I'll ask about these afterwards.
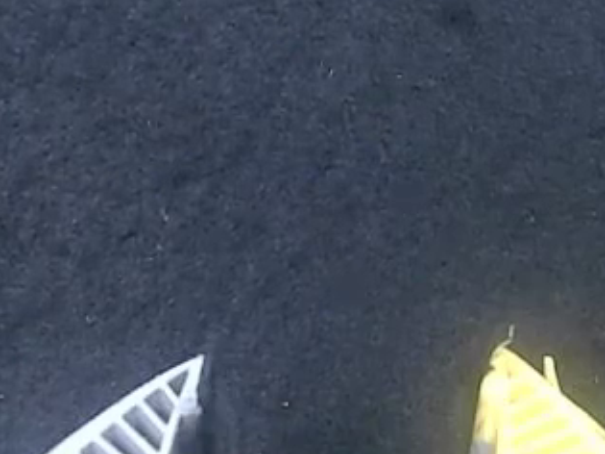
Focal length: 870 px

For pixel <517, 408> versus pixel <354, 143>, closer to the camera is pixel <517, 408>.
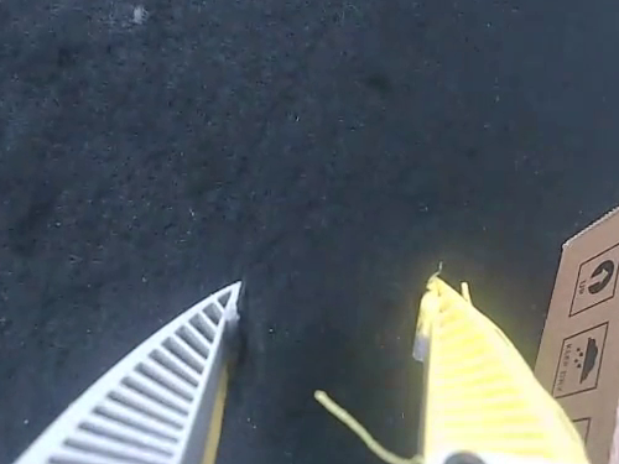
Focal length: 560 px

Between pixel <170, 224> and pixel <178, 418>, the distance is 11.7 centimeters.
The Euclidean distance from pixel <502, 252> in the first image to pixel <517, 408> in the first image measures 9.9 centimeters.
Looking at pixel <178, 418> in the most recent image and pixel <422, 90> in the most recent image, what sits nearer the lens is pixel <178, 418> in the most recent image.
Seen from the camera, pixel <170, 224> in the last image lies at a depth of 20.1 centimeters.
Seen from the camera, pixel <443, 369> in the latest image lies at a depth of 10.5 centimeters.
